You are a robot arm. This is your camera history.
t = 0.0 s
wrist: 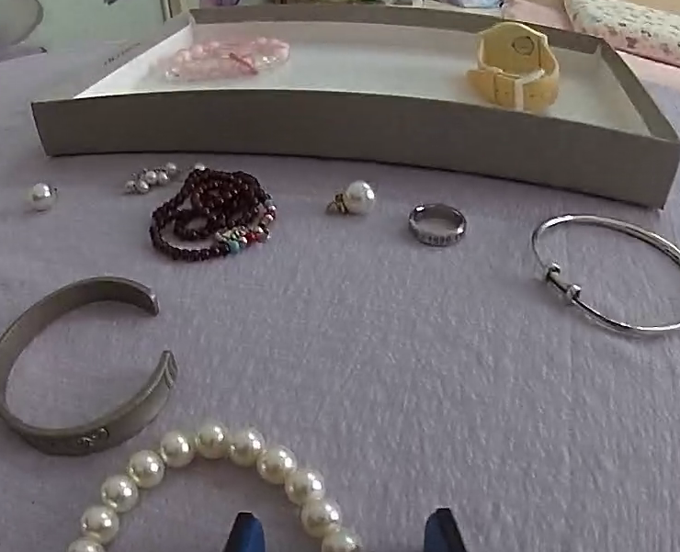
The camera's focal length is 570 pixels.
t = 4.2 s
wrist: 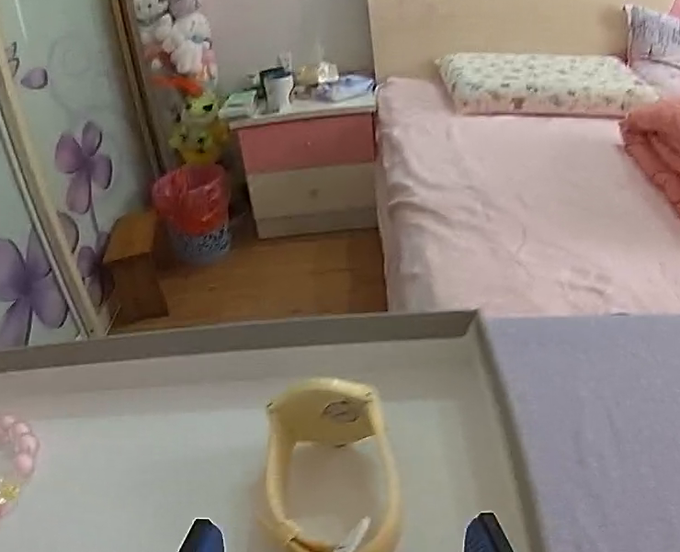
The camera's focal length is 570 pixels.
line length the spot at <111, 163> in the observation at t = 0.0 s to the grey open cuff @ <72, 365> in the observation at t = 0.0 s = 15 centimeters
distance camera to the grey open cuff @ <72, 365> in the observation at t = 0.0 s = 17 centimeters
